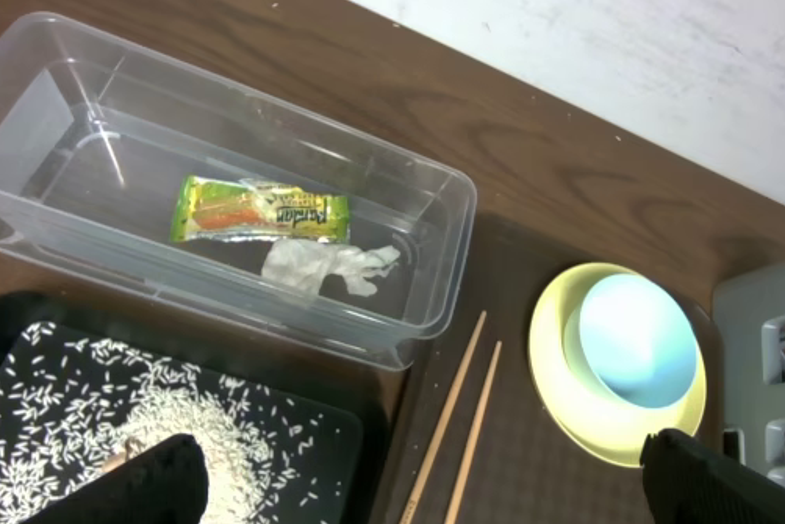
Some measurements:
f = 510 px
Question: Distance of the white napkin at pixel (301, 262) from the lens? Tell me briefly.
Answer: 38.8 cm or so.

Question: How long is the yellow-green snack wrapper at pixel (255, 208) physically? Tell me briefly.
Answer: Looks like 13.1 cm.

